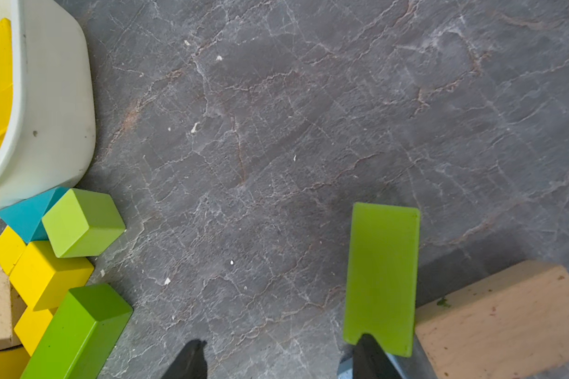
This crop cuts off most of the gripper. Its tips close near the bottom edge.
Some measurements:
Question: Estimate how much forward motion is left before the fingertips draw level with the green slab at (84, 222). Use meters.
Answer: 0.097m

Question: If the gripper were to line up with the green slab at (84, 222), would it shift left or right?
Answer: Left

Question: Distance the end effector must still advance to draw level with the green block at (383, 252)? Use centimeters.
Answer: 4.9cm

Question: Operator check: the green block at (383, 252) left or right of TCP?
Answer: Right

